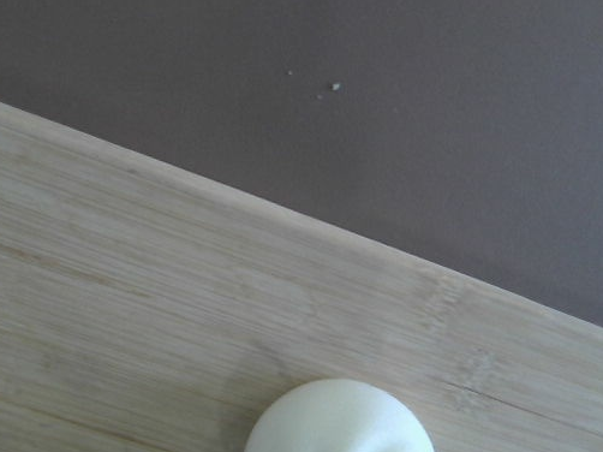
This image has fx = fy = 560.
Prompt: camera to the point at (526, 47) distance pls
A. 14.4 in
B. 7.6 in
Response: B

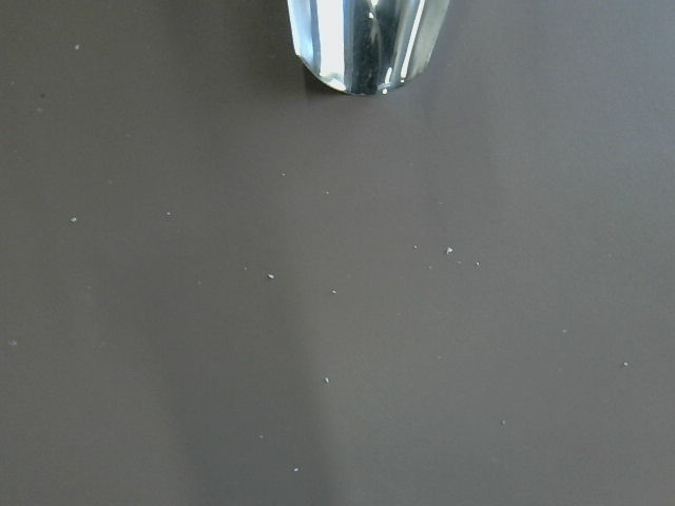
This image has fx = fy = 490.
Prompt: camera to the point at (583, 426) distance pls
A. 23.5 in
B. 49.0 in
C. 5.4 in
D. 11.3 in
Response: D

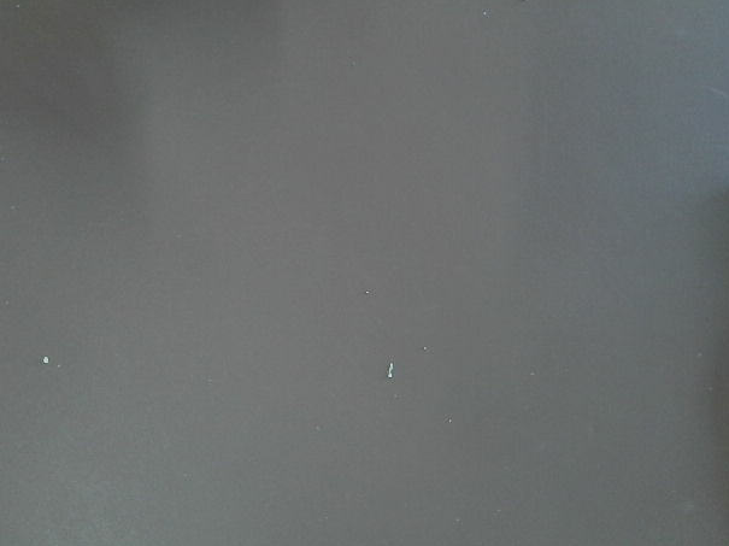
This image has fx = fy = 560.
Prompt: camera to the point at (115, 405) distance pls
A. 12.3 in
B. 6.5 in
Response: A

